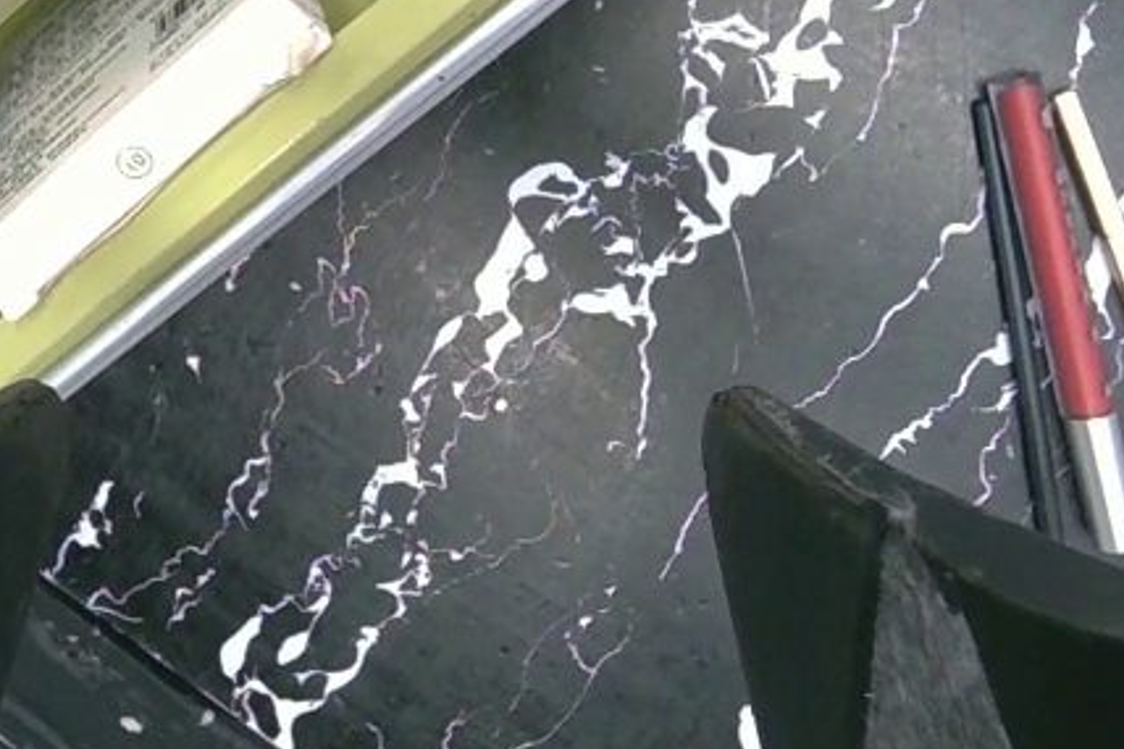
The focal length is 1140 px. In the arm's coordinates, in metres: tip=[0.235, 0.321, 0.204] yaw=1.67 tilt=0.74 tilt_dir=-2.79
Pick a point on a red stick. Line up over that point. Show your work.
Red stick: at (1057, 261)
Spot straight below the gripper: (547, 231)
Gap right in the picture ≈ 0.135 m
Gap up in the picture ≈ -0.003 m
Picture right, in the arm's axes = (cos(yaw), sin(yaw)) = (cos(1.67), sin(1.67)) = (-0.099, 0.995)
Picture up, in the arm's axes = (-sin(yaw), cos(yaw)) = (-0.995, -0.099)
Move = gap right × picture right + gap up × picture up = 0.135 × (-0.099, 0.995) + (-0.003) × (-0.995, -0.099) = (-0.010, 0.135) m
Target = tip + move = (0.235, 0.321) + (-0.010, 0.135) = (0.225, 0.456) m
Distance to move = √((-0.010)² + 0.135²) = 0.135 m
Already lined up (within 0.02 m)? 0.135 ≥ 0.02, so no
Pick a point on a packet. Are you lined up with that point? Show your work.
Packet: at (137, 77)
Spot straight below the gripper: (547, 231)
Gap right in the picture ≈ -0.053 m
Gap up in the picture ≈ 0.043 m
Picture right, in the arm's axes = (cos(yaw), sin(yaw)) = (cos(1.67), sin(1.67)) = (-0.099, 0.995)
Picture up, in the arm's axes = (-sin(yaw), cos(yaw)) = (-0.995, -0.099)
Move = gap right × picture right + gap up × picture up = -0.053 × (-0.099, 0.995) + 0.043 × (-0.995, -0.099) = (-0.038, -0.057) m
Target = tip + move = (0.235, 0.321) + (-0.038, -0.057) = (0.197, 0.264) m
Distance to move = √((-0.038)² + (-0.057)²) = 0.069 m
Lined up (within 0.02 m)? 0.069 ≥ 0.02, so no
